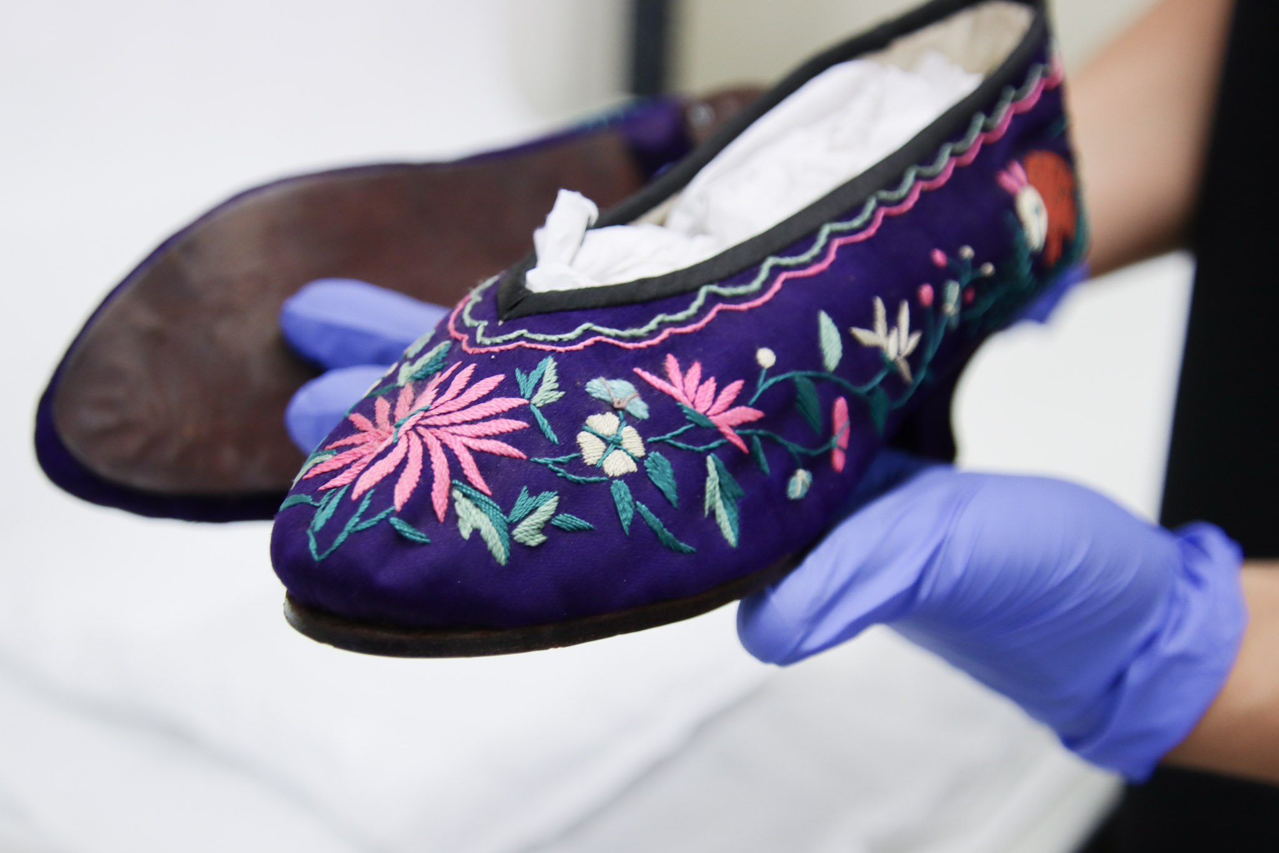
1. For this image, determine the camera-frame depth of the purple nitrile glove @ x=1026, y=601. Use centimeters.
roughly 33.7 centimeters
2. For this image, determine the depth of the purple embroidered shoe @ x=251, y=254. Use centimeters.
roughly 40.2 centimeters
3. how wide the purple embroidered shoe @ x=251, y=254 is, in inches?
roughly 2.7 inches
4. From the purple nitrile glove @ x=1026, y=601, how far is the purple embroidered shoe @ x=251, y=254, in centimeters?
roughly 21.5 centimeters
